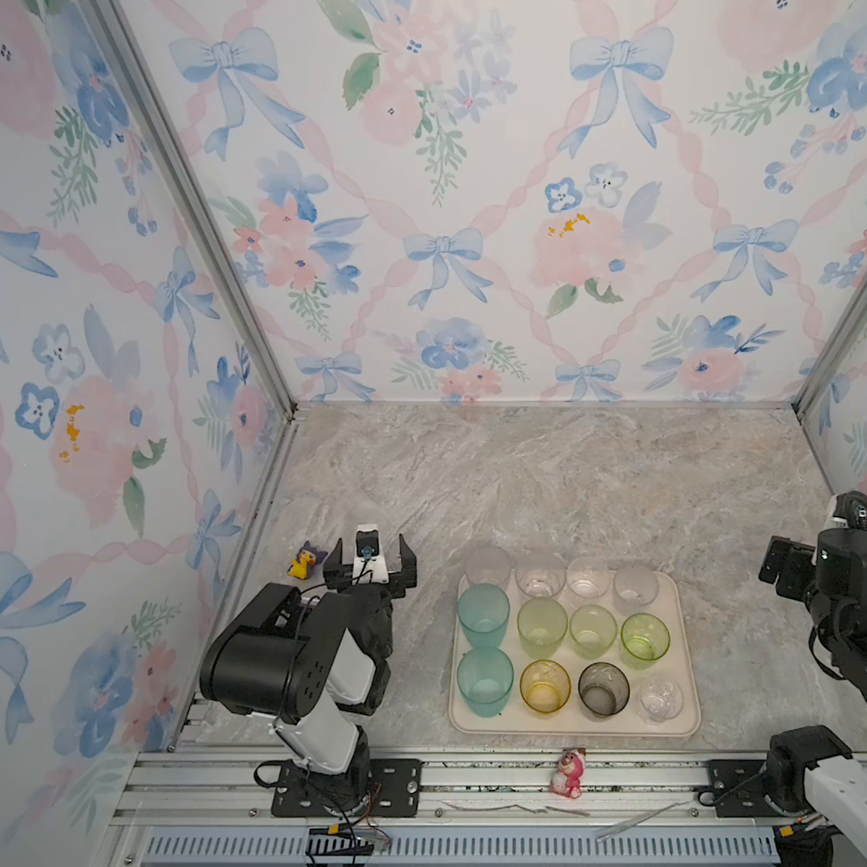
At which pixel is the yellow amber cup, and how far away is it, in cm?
(546, 686), 84.0 cm
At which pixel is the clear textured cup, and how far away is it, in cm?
(489, 565), 88.5 cm
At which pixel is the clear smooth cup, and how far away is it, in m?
(544, 575), 0.895 m
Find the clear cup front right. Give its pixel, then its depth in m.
(673, 543), 1.021 m
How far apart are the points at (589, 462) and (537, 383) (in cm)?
23.4
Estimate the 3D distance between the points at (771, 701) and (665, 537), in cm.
31.7
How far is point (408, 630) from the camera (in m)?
0.907
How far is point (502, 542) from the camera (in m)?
1.019
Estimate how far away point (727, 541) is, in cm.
102.3
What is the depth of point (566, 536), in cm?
103.2
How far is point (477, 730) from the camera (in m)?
0.798
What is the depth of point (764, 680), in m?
0.857
